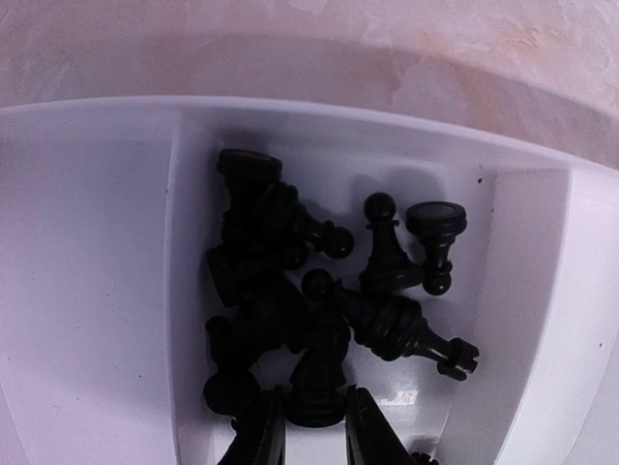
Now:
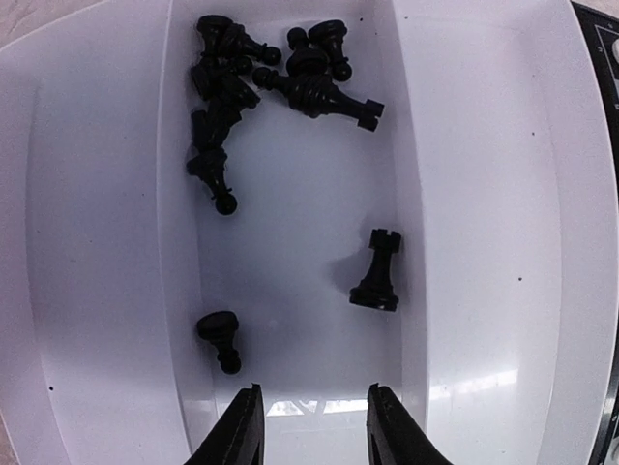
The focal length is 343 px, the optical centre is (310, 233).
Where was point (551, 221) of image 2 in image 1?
[574, 425]
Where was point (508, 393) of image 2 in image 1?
out of view
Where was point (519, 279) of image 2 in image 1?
out of view
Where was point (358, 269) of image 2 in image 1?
out of view
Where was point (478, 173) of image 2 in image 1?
[531, 395]
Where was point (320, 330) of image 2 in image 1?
out of view
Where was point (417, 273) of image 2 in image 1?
out of view
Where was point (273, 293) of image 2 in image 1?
out of view
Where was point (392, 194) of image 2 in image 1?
[440, 421]
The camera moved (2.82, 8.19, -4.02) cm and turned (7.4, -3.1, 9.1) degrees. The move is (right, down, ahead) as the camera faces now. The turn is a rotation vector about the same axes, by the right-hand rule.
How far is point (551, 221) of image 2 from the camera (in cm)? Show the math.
Same point in image 1: (574, 425)
Lens distortion: too large to triangulate
Depth ≈ 12.5 cm
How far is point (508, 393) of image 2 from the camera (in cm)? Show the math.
Same point in image 1: out of view, so can't triangulate
Depth ≈ 12.4 cm
